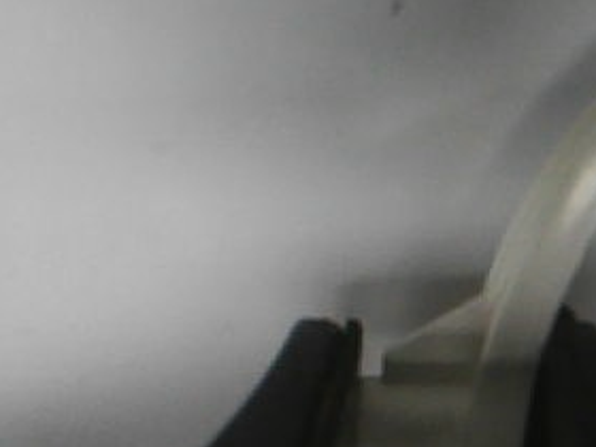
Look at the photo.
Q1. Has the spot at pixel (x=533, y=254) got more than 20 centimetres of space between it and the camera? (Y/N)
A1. N.

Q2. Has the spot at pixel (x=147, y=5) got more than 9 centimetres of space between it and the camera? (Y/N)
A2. Y.

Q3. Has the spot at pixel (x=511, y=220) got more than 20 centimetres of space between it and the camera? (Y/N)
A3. N.

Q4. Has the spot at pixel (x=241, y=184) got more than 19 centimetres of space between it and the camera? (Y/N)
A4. N.

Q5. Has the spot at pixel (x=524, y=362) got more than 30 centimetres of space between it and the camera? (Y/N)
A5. N.

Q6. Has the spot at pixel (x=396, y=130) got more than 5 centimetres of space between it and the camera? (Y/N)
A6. Y.

